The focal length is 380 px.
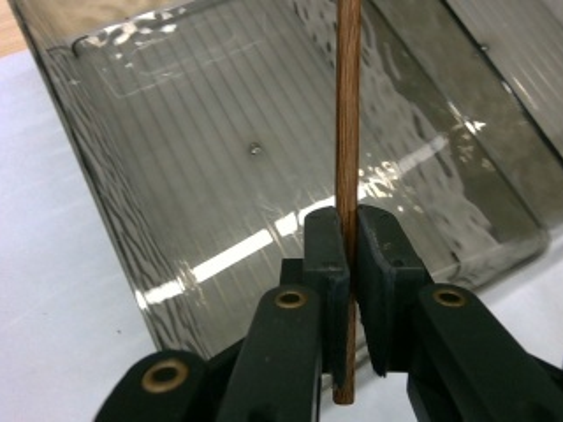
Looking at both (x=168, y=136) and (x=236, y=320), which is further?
(x=168, y=136)

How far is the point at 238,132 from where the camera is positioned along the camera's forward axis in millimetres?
245

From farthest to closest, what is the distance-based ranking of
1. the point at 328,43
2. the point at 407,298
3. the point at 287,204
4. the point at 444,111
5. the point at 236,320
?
1. the point at 328,43
2. the point at 287,204
3. the point at 236,320
4. the point at 444,111
5. the point at 407,298

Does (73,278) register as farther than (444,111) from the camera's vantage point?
Yes

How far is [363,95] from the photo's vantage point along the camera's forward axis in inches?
9.32

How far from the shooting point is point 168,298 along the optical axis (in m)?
0.21

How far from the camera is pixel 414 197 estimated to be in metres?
0.23

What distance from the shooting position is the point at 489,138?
0.625ft

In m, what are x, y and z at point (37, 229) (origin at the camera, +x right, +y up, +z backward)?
(-0.137, -0.010, -0.227)

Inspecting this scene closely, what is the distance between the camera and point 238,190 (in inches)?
9.17

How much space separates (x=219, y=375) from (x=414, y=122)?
0.18 m

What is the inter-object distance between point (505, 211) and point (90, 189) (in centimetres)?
17.6

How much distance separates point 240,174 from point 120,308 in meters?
0.10

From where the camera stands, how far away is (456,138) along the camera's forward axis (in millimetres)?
179

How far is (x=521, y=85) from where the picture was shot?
0.842 feet

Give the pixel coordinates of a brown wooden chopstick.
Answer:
(347, 106)

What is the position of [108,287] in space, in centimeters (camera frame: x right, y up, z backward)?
(-9.4, -4.2, -21.7)

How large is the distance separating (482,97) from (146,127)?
7.74 inches
